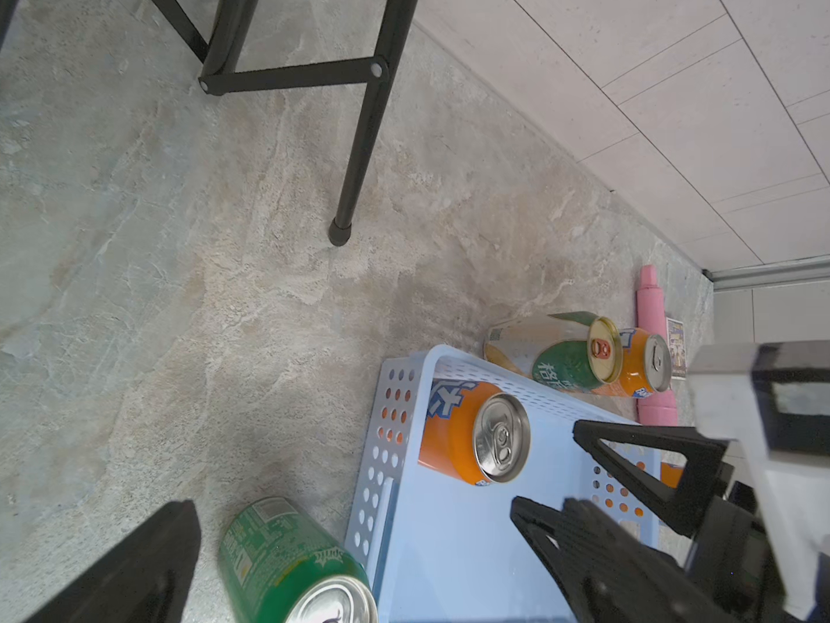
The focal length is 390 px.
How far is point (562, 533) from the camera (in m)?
0.092
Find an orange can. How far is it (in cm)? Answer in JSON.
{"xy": [476, 425], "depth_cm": 24.6}
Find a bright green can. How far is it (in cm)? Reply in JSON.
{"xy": [294, 578], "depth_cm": 18.6}
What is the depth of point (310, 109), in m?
0.337
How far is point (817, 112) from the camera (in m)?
0.436
